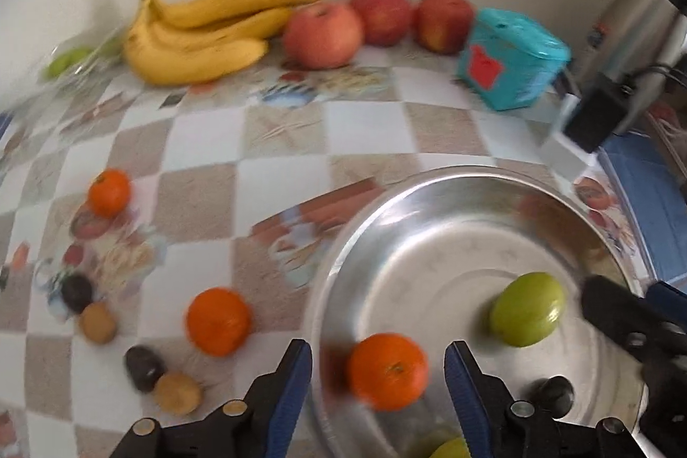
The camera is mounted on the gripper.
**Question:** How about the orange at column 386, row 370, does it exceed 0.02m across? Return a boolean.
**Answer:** true

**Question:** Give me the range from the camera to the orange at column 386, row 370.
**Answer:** 14cm

